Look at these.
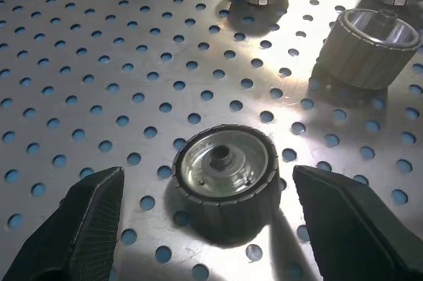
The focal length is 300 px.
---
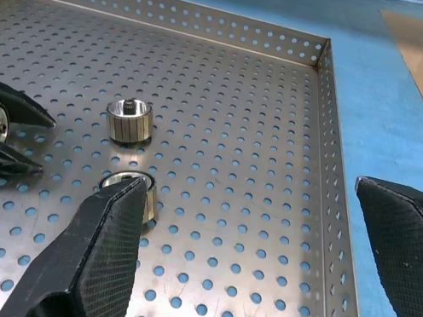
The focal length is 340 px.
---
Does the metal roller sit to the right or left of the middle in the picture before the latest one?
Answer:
right
